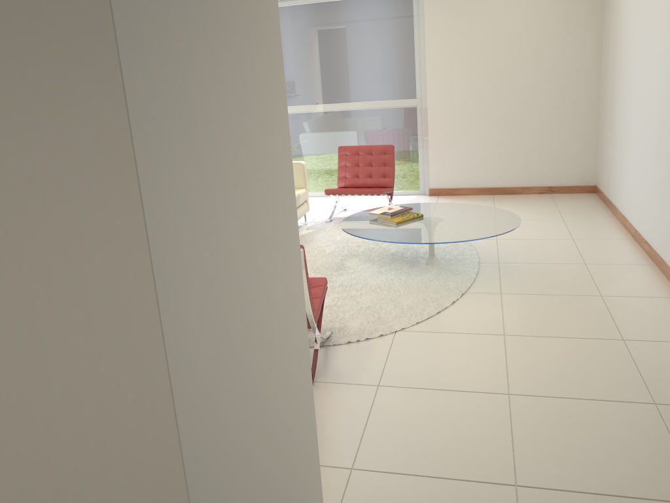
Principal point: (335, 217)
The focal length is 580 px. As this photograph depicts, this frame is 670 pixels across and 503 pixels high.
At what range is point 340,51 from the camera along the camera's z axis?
7.60 m

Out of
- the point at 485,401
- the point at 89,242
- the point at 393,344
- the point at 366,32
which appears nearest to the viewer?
the point at 89,242

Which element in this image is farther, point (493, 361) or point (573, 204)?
point (573, 204)

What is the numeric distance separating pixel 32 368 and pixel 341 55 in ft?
22.8

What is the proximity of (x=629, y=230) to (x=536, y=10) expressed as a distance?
292 centimetres

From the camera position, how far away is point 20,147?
1.02 m

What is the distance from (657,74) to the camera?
4.67m

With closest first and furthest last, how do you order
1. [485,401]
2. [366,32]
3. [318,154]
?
1. [485,401]
2. [366,32]
3. [318,154]

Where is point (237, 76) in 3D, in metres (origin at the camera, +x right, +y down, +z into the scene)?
(-0.23, -0.33, 1.38)

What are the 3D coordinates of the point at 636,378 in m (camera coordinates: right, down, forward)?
(1.63, 0.87, 3.12)

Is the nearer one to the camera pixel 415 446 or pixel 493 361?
pixel 415 446

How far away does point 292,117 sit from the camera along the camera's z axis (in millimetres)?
7994

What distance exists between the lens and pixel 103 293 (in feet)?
3.47

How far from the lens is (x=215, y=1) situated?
127 centimetres

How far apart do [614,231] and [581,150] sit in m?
1.81

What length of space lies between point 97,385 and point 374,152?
19.6 feet

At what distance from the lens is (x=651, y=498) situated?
89.9 inches

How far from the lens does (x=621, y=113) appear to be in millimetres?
5869

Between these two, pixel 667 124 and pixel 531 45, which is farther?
pixel 531 45

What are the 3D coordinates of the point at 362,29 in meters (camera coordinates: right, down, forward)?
(0.36, -2.41, 7.46)

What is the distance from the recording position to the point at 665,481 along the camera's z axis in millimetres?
2371

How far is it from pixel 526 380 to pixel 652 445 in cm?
71

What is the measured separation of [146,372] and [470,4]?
6887 millimetres
